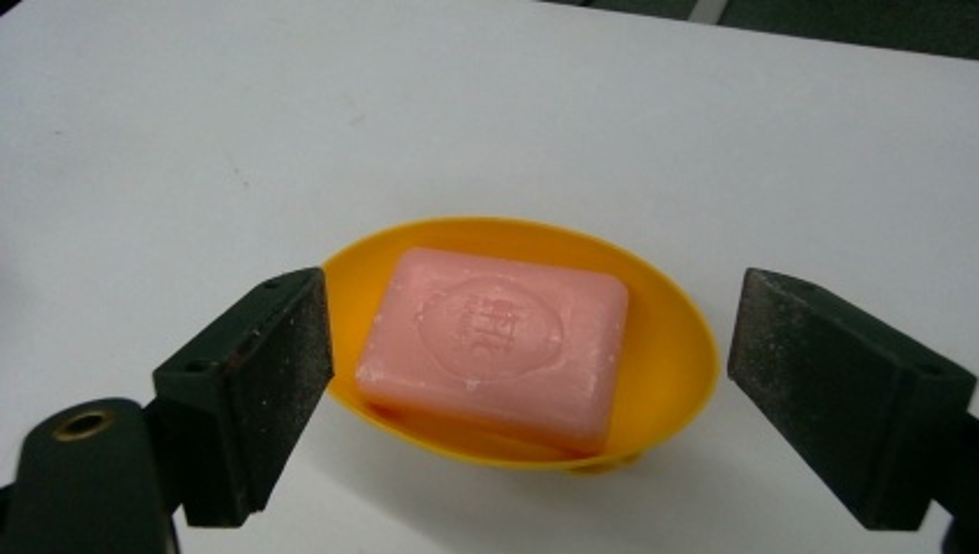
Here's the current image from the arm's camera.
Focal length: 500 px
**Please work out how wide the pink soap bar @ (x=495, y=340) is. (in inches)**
2.0 in.

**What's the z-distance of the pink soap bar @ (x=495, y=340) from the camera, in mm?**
145 mm.

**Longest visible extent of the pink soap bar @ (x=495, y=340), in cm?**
7.2 cm.

